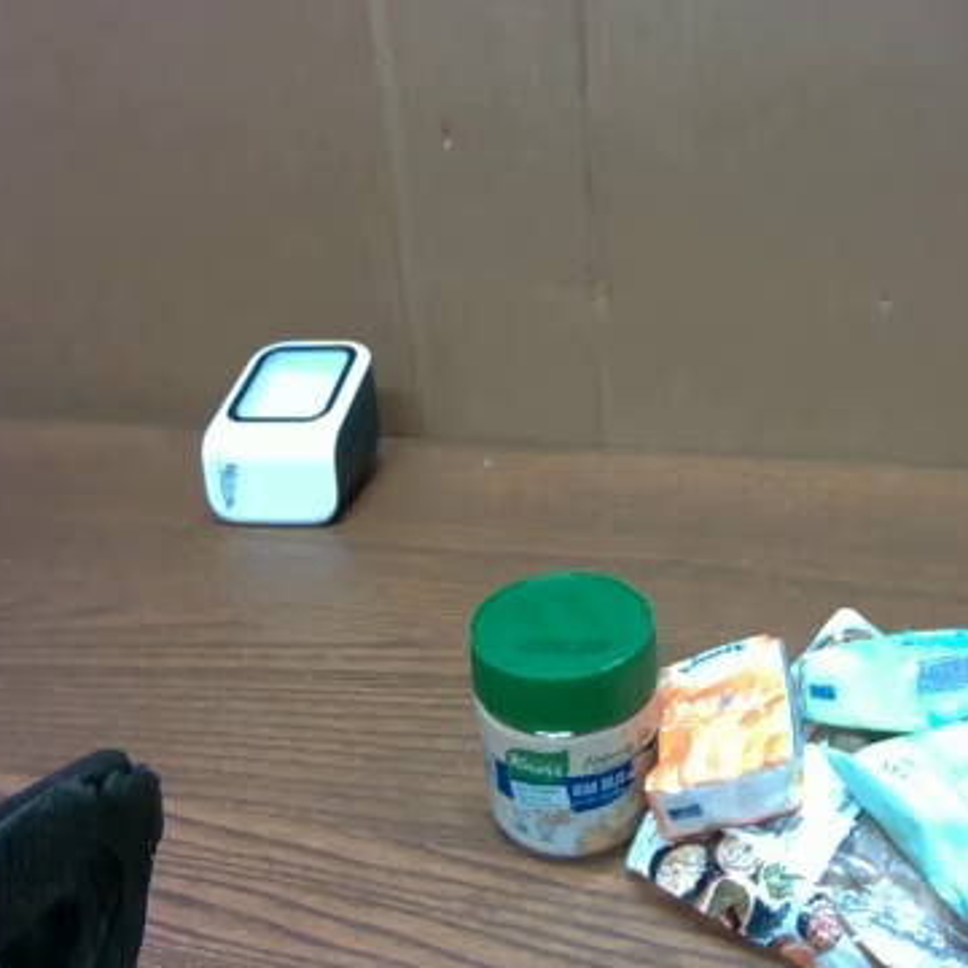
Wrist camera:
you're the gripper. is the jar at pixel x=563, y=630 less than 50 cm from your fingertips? Yes
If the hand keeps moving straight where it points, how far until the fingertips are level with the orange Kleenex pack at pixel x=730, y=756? 6.0 in or so.
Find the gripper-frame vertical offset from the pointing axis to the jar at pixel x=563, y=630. It's 4.0 in down in the gripper's frame.
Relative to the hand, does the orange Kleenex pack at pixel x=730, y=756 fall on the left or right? Right!
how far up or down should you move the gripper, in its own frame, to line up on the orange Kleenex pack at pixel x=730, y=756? Move 5.2 in down.
